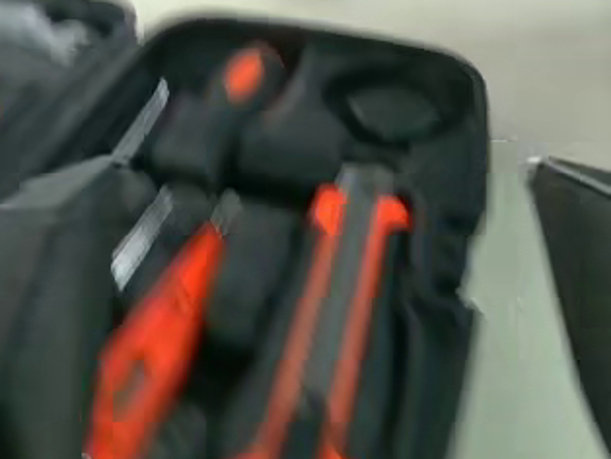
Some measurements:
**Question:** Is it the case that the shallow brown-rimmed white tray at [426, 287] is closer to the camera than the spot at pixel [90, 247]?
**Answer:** not in the image

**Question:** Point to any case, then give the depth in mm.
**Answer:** [232, 257], 223 mm

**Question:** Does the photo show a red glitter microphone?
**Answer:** no

